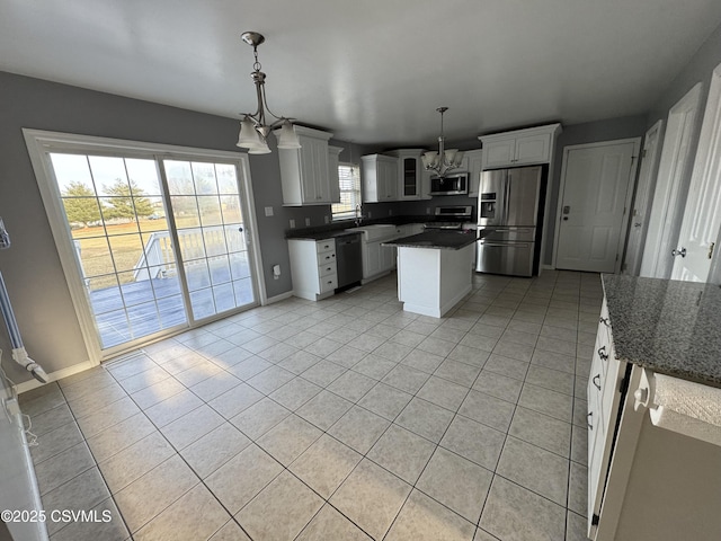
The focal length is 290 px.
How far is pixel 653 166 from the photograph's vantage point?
3354 millimetres

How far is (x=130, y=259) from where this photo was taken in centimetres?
290

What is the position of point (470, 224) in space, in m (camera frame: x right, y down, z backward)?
(2.12, -0.88, -5.64)

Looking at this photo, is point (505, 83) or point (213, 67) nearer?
point (213, 67)

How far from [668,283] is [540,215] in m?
3.24

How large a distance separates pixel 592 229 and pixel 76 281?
6.62 metres

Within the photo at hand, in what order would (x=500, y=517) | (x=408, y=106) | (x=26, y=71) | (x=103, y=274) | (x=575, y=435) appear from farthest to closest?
(x=408, y=106) → (x=103, y=274) → (x=26, y=71) → (x=575, y=435) → (x=500, y=517)

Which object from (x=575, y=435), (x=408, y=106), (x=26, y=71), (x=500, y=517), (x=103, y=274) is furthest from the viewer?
(x=408, y=106)

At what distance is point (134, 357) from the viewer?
283 centimetres

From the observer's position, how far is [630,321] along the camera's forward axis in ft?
3.80

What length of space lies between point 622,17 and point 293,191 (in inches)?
136

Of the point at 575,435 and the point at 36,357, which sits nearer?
the point at 575,435

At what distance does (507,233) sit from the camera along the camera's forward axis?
4766mm

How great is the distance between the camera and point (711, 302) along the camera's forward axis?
1368mm

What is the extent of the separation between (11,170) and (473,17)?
3.44 meters

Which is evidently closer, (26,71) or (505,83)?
(26,71)

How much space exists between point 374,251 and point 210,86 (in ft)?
10.5

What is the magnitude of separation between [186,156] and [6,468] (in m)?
2.99

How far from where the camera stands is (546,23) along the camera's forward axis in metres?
1.86

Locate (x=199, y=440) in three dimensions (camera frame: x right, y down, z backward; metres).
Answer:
(-0.99, 1.04, -1.80)

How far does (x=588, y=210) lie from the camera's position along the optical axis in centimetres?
468

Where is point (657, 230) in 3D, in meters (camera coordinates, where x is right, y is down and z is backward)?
(2.98, -0.40, -2.93)

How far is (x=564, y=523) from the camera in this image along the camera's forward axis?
1253 millimetres
